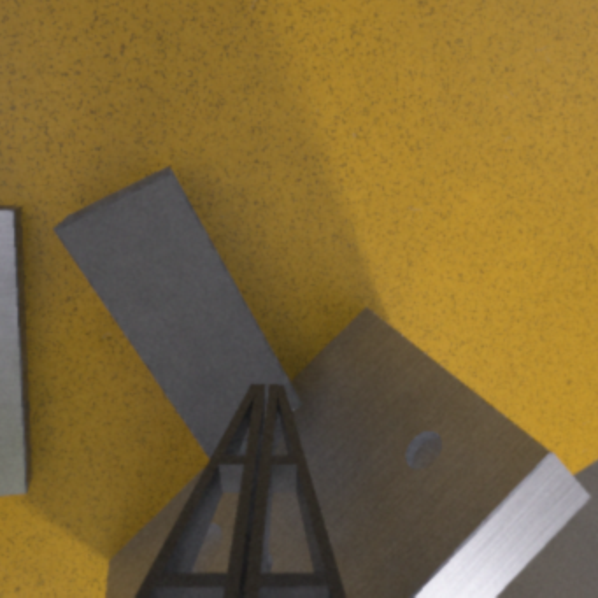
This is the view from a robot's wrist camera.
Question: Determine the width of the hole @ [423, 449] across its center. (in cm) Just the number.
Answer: 1.2

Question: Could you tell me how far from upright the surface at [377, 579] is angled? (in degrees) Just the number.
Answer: 0

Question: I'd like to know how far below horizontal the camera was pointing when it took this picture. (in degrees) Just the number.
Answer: 67

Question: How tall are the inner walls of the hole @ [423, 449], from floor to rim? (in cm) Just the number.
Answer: 0.3

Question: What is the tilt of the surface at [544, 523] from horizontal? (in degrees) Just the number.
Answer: 0

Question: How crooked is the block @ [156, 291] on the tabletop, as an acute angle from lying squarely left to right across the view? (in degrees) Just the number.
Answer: 64

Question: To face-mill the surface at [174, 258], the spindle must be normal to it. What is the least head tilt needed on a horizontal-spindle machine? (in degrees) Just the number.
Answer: 90

